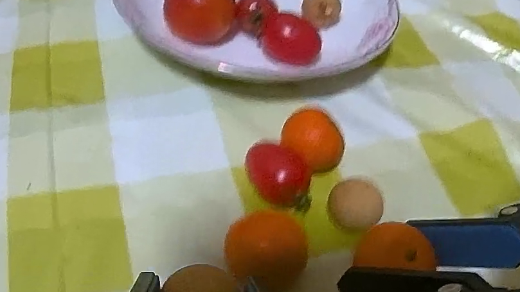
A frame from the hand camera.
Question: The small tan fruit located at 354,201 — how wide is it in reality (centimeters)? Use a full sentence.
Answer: A grasp on the small tan fruit located at 354,201 requires a jaw opening of about 2.7 centimeters.

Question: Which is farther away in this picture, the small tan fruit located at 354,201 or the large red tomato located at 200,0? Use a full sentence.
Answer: Of the small tan fruit located at 354,201 and the large red tomato located at 200,0, the one with the larger depth is the large red tomato.

